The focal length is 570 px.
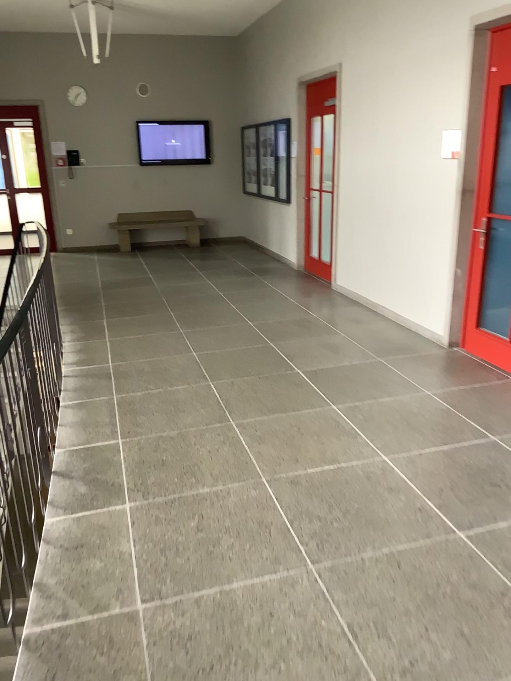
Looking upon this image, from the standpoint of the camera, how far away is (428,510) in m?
2.63

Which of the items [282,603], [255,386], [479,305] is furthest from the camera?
[479,305]

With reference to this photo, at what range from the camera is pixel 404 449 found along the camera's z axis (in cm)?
317

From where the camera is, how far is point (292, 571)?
89.6 inches

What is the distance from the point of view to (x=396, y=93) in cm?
488

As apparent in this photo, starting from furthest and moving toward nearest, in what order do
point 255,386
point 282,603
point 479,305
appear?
point 479,305 → point 255,386 → point 282,603

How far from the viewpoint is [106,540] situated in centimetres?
249

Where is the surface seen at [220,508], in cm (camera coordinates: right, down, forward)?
(-16, 83, 269)

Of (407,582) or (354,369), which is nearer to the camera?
(407,582)

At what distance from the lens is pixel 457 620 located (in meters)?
2.02

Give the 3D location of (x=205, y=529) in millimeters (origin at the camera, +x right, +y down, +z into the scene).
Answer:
(-222, 881, 2543)

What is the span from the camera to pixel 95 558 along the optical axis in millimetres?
2373

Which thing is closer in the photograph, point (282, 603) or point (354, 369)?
point (282, 603)

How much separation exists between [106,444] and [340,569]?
5.32 ft

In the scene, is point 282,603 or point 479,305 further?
point 479,305

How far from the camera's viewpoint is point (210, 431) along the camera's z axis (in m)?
3.45

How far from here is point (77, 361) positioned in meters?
4.66

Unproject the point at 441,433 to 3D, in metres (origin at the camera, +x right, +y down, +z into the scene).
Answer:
(1.10, 0.59, 3.34)

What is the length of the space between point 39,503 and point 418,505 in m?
1.76

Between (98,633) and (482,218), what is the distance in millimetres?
3674

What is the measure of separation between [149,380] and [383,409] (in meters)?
1.73

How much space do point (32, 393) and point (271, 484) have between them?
1.24 meters

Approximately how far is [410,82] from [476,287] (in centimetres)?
181
